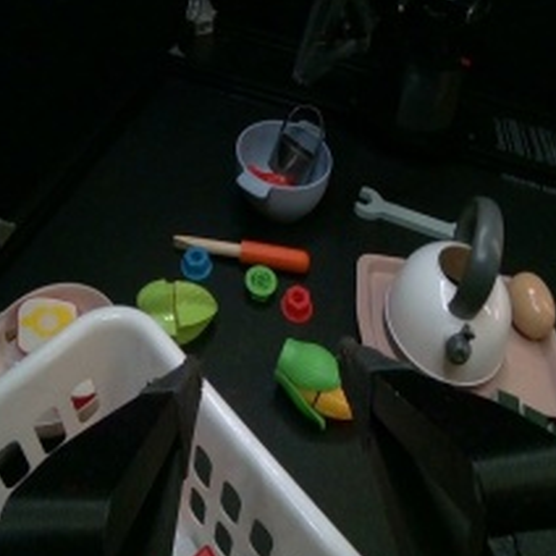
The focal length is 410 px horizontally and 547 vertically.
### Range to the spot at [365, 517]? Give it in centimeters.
31.5cm

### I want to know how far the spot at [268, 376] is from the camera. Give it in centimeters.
37.9cm

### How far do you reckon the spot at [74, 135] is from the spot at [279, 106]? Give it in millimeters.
306mm

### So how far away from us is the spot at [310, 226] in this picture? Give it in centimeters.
51.0cm

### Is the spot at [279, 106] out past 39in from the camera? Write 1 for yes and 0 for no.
0

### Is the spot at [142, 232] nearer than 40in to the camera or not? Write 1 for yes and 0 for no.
1

